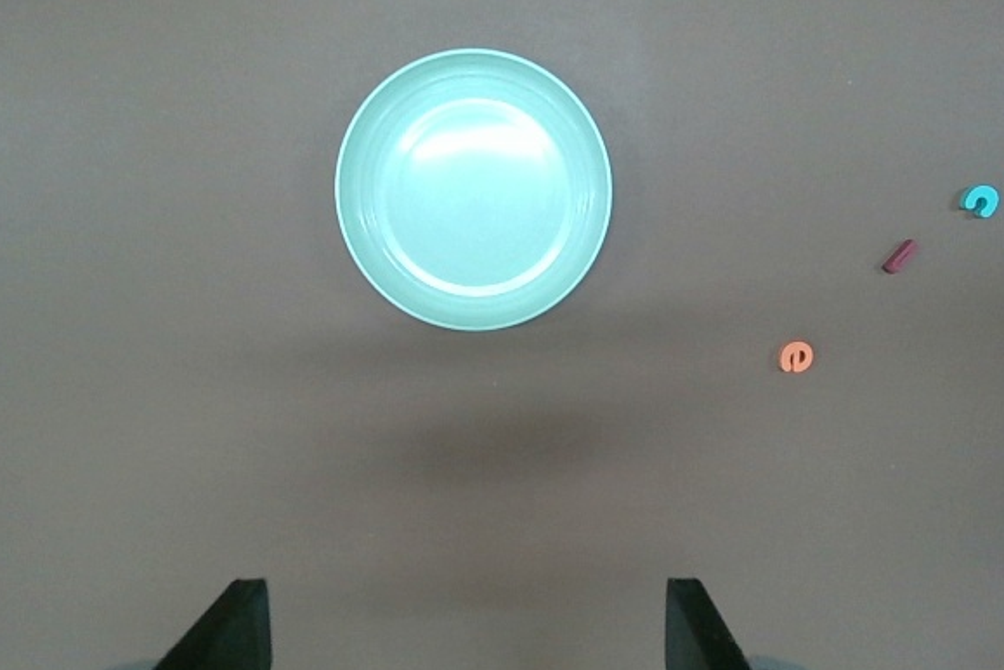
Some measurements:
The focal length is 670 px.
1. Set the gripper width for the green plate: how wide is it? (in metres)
roughly 0.195 metres
